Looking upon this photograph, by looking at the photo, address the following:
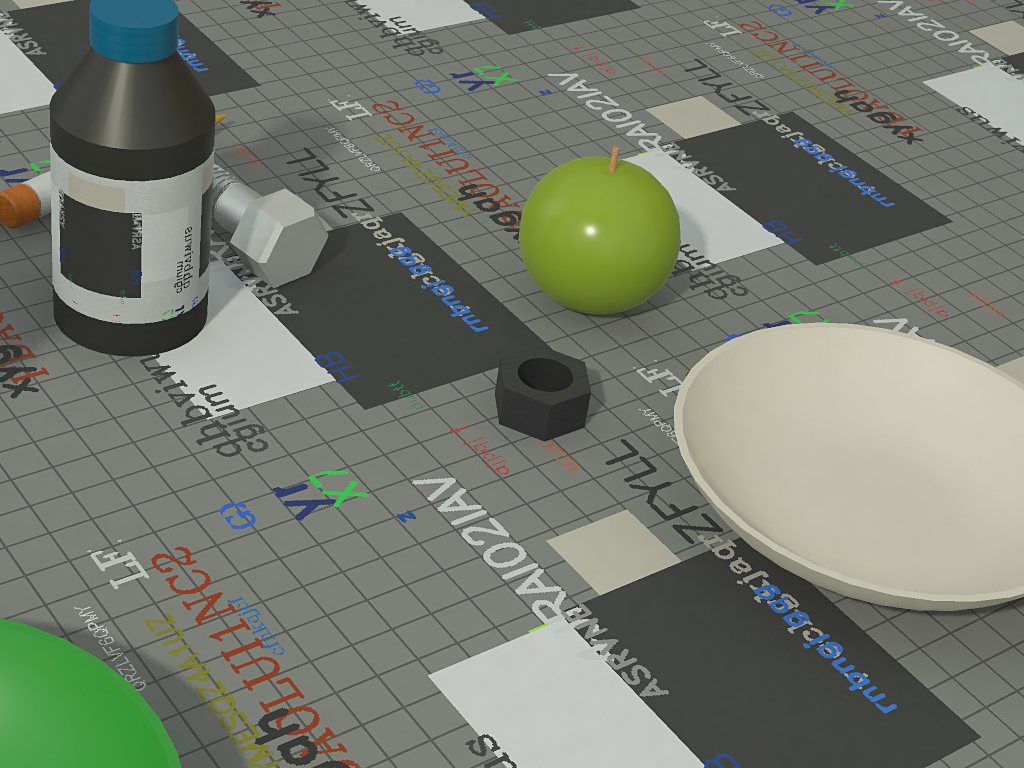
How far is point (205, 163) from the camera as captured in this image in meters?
0.670

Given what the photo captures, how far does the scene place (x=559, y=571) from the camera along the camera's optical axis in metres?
0.634

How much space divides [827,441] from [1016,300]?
156 mm

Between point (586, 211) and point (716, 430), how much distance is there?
102 millimetres

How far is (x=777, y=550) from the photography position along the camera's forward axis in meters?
0.608

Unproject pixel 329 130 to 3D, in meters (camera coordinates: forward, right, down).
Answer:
(0.851, -0.082, -0.115)

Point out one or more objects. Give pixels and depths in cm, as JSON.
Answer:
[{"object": "nut", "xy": [542, 393], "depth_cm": 68.4}, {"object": "bowl", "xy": [863, 461], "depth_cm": 69.8}]

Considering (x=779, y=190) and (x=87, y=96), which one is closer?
(x=87, y=96)

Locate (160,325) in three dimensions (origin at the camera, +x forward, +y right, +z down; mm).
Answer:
(694, -130, -22)

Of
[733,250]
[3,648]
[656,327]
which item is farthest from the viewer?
[733,250]

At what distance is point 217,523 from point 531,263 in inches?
7.06

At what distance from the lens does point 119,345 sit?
0.694 metres

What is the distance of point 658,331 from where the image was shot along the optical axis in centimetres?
75.6

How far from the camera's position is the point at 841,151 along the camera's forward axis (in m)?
0.898

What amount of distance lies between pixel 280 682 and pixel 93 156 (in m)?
0.198

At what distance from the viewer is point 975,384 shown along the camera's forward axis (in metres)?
0.711

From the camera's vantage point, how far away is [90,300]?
685 millimetres

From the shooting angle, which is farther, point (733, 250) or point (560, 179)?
point (733, 250)
